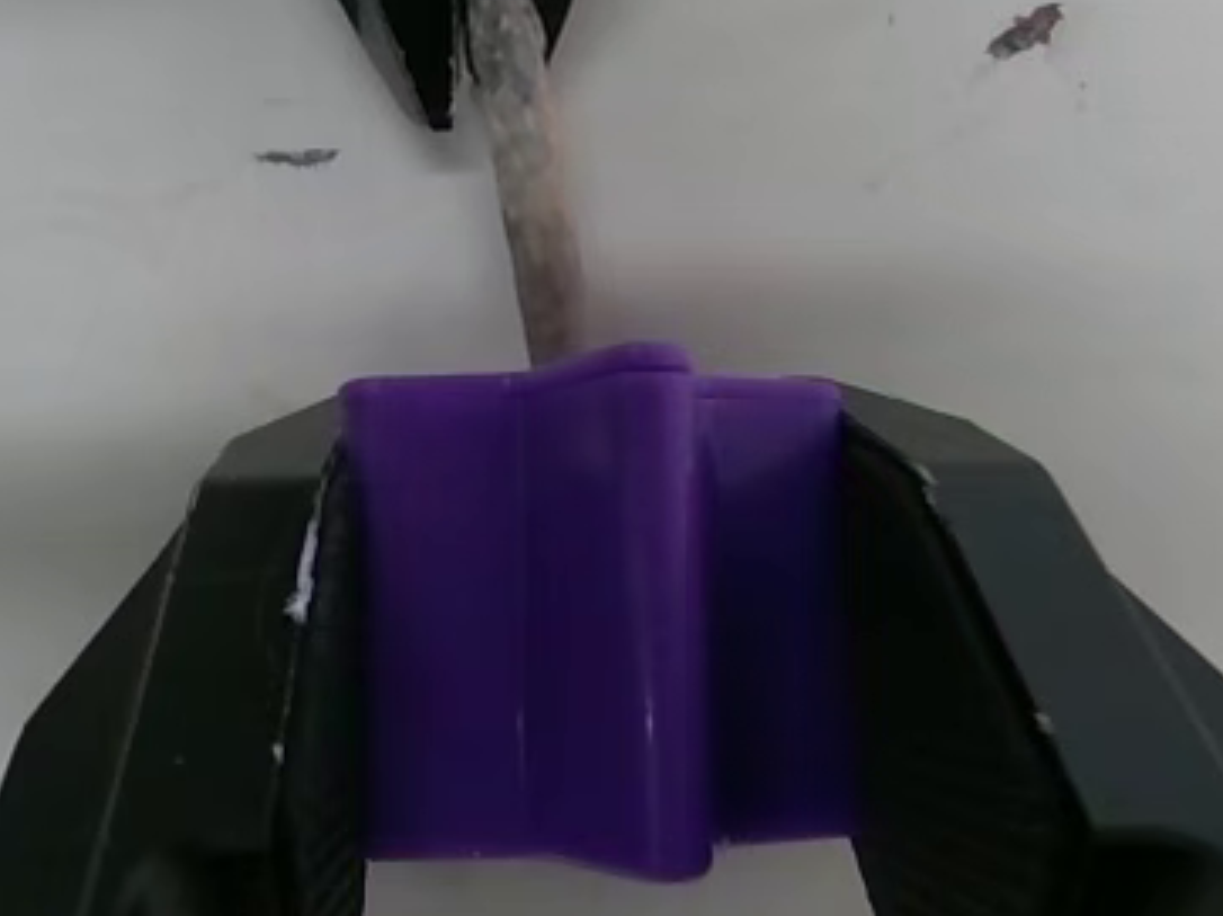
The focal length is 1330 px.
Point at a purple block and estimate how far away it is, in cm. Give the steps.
Pixel: (603, 539)
Opposite edges: (589, 361), (603, 867)
Span in pixels = sqrt((603 - 589)^2 + (867 - 361)^2) = 506 px
Real span ≈ 2.8 cm
Distance from the camera = focal length * real span / span in pixels = 1330 * 2.8 / 506 = 7.4 cm
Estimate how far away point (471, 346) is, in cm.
10.3
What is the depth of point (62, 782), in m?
0.061
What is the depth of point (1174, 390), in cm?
10.5
